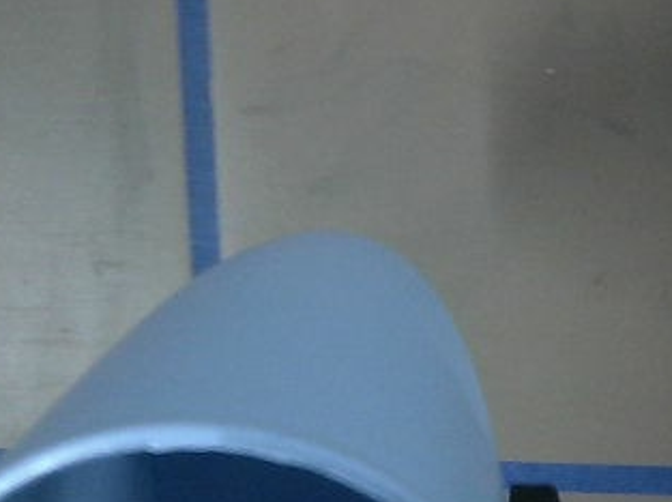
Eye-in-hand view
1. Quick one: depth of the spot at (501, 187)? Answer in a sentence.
The spot at (501, 187) sits about 11.9 in away.
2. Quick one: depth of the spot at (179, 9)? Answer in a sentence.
The spot at (179, 9) sits about 12.0 in away.
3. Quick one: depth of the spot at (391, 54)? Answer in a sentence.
The spot at (391, 54) sits about 11.7 in away.
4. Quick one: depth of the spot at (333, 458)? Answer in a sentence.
The spot at (333, 458) sits about 4.4 in away.
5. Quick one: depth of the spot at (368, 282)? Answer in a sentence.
The spot at (368, 282) sits about 7.1 in away.
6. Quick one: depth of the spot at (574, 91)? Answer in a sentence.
The spot at (574, 91) sits about 11.5 in away.
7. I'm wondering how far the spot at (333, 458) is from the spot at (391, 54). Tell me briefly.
8.0 in
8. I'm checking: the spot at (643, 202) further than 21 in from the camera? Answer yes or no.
no
